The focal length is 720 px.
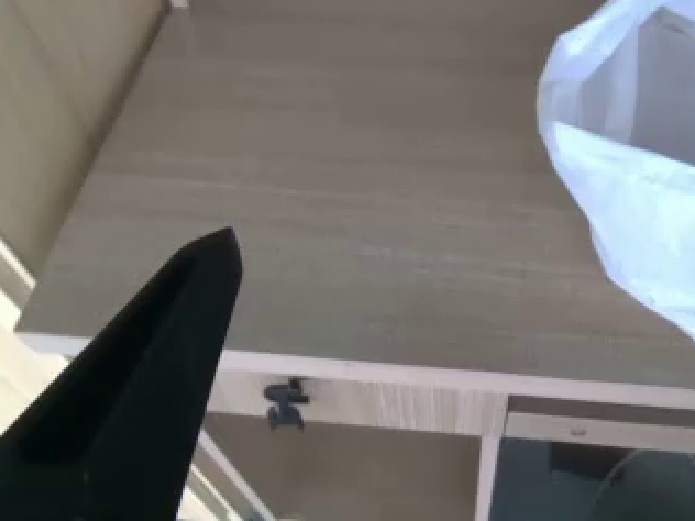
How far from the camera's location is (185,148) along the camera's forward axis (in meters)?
0.569

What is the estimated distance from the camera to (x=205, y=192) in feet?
1.776

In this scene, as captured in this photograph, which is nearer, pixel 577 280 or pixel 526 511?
pixel 577 280

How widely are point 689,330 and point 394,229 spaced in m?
0.203

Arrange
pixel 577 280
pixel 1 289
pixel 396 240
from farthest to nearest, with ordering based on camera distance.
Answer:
pixel 1 289, pixel 396 240, pixel 577 280

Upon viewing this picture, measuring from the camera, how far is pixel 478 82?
1.920ft

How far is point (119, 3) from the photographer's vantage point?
2.007ft

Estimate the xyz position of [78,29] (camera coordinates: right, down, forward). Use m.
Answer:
(-0.192, -0.167, 0.570)

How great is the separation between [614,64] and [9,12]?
0.404 m

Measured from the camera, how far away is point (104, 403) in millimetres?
98

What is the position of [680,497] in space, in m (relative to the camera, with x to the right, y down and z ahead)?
(0.502, 0.358, 1.038)

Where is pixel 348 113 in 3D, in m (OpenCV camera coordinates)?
(0.004, -0.113, 0.577)

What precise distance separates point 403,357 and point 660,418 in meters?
0.204

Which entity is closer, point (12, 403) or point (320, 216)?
point (320, 216)

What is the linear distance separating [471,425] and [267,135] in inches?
10.58

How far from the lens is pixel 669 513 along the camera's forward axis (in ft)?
3.370

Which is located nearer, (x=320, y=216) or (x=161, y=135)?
(x=320, y=216)

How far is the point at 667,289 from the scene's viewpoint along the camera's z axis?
39.8 centimetres

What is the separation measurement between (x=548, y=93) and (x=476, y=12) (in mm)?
235

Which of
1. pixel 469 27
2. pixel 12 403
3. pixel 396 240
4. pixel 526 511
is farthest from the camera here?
pixel 526 511

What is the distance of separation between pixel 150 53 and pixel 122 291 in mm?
234

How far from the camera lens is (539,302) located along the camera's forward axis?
0.459 metres

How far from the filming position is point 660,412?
493mm
